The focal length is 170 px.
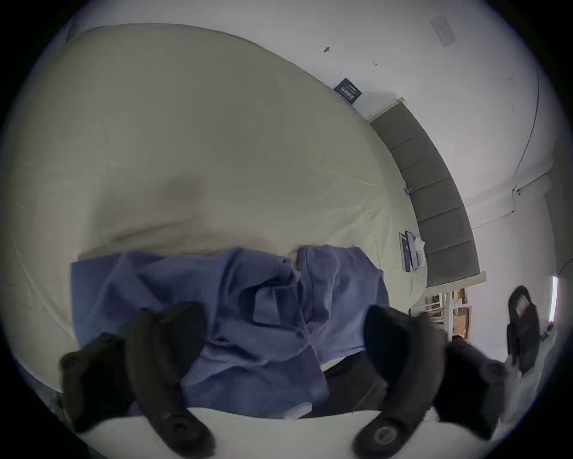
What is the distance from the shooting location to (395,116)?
79.0cm

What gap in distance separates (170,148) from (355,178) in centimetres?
41.6

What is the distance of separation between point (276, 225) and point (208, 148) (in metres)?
0.137

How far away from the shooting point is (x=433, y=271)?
58.7 cm

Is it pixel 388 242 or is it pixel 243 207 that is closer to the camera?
pixel 243 207

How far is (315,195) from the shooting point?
0.940ft

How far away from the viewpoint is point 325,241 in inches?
10.69

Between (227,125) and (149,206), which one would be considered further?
(227,125)

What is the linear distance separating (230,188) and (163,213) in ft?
0.274

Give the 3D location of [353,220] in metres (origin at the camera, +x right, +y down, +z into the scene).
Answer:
(0.144, -0.021, 0.345)

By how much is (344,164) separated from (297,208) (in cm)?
24.3

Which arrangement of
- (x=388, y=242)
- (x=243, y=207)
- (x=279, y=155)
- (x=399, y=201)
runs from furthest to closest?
(x=399, y=201)
(x=388, y=242)
(x=279, y=155)
(x=243, y=207)

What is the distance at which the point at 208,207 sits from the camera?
6.68 inches

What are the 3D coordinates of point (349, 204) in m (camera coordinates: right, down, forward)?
(0.139, -0.056, 0.354)

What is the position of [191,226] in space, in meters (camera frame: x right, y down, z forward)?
(-0.095, -0.003, 0.153)

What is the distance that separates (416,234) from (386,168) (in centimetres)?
33.6

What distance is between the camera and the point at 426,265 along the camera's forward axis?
0.616 m

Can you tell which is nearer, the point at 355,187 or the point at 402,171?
the point at 355,187

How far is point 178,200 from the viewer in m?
0.151

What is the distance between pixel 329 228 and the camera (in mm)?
287

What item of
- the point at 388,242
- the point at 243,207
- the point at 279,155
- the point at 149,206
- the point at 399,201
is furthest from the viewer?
the point at 399,201

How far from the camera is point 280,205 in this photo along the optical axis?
233 millimetres

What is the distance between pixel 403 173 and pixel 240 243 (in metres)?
0.957
